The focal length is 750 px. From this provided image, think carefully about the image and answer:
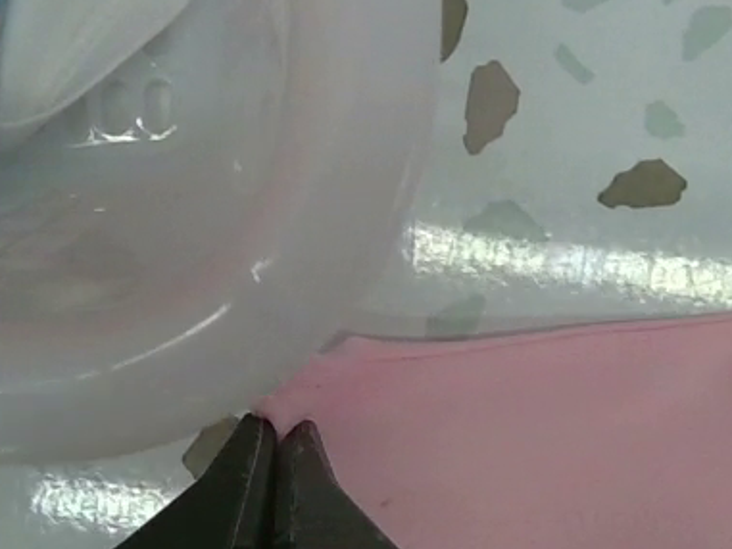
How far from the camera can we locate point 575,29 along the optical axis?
0.566 feet

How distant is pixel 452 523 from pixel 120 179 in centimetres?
11.1

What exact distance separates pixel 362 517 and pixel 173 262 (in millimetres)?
94

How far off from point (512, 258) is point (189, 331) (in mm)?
116

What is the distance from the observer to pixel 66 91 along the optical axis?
0.543 feet

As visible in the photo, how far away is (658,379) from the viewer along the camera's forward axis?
0.175 meters

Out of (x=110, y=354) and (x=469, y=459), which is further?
(x=469, y=459)

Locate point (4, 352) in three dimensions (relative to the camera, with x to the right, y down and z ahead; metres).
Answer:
(-0.034, 0.007, 0.068)

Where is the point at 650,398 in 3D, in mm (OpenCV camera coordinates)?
(65, 29, 175)

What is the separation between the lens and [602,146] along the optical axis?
0.174 m

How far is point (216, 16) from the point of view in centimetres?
16.9

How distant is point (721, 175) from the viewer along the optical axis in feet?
0.572

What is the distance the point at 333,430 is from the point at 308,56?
0.389ft

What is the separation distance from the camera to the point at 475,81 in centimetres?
17.3

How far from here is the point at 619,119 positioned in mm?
173

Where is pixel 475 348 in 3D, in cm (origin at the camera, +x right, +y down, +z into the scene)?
(2.5, 1.7, 17.4)

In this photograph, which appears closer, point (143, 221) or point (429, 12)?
point (429, 12)

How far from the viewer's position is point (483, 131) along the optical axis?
0.173 meters

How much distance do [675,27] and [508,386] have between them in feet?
0.291

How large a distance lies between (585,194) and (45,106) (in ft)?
0.404
